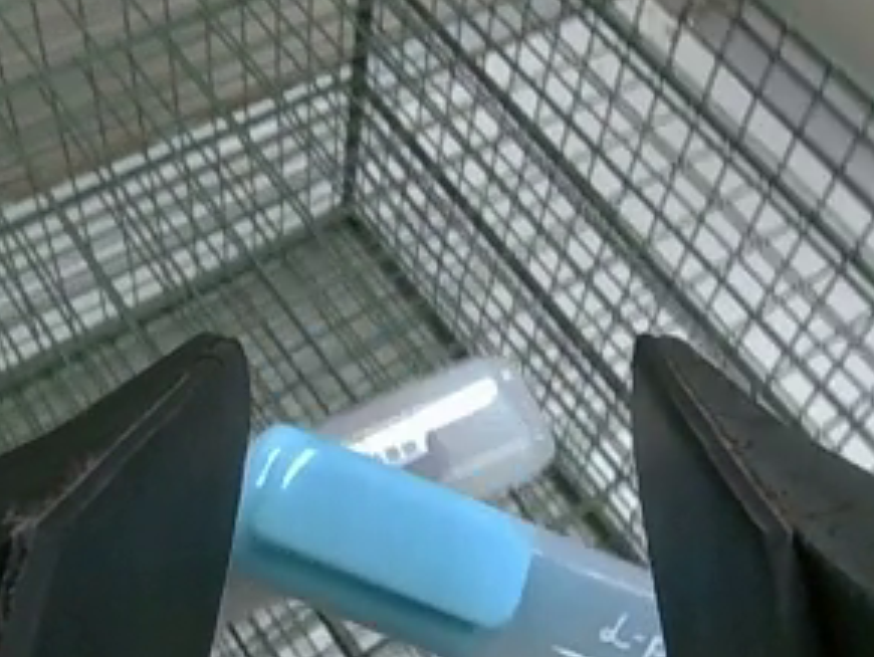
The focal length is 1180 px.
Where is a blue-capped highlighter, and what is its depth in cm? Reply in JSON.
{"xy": [342, 528], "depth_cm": 16.1}
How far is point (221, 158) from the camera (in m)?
0.490
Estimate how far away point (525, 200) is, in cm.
51.5
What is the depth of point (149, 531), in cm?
10.6
